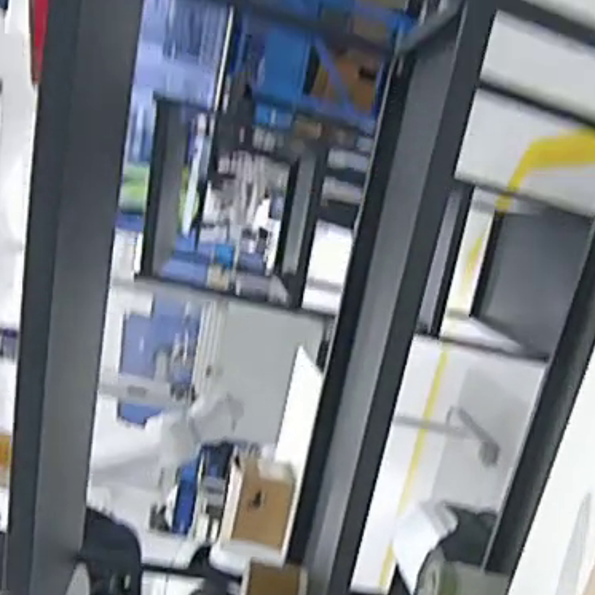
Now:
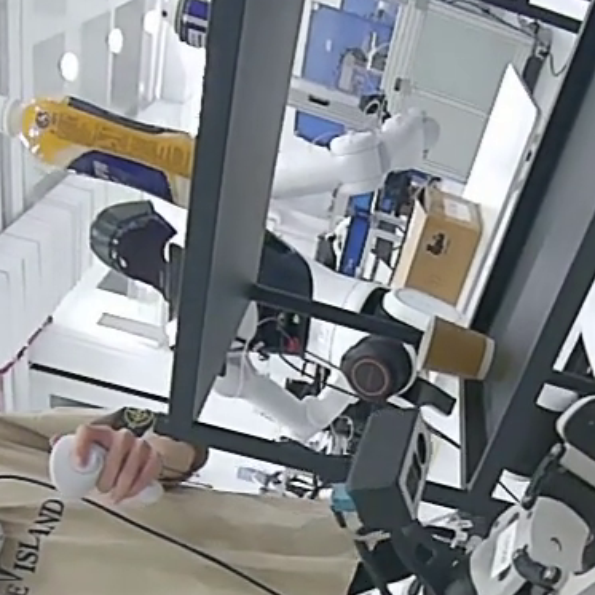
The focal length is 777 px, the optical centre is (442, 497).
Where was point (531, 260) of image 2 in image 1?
[325, 501]
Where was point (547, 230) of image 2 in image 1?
[333, 475]
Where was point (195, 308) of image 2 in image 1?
[20, 576]
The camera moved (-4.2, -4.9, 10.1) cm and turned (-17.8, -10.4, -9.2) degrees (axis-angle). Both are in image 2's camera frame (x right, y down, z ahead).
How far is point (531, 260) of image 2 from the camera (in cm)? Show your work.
Match in image 1: (325, 501)
Lens distortion: small
With the camera's turn undone = (325, 501) rotated by (17.8, 10.4, 9.2) degrees = (486, 245)
Parallax in x = 486 − 531 = -45 px
Pixels from centre = 486 − 442 = 44 px
Depth = (focal length × move right − pixels from centre × move ahead) / parallax = (777 × (-4.2) − 44 × 10.1) / (-45) = (-3263.4 − 444.4) / (-45) = -3707.8 / (-45) = 82.4 cm
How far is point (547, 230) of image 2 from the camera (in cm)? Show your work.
Match in image 1: (333, 475)
Lens distortion: small
With the camera's turn undone = (333, 475) rotated by (17.8, 10.4, 9.2) degrees = (498, 218)
Parallax in x = 498 − 547 = -49 px
Pixels from centre = 498 − 442 = 56 px
Depth = (focal length × move right − pixels from centre × move ahead) / parallax = (777 × (-4.2) − 56 × 10.1) / (-49) = (-3263.4 − 565.6) / (-49) = -3829 / (-49) = 78.1 cm
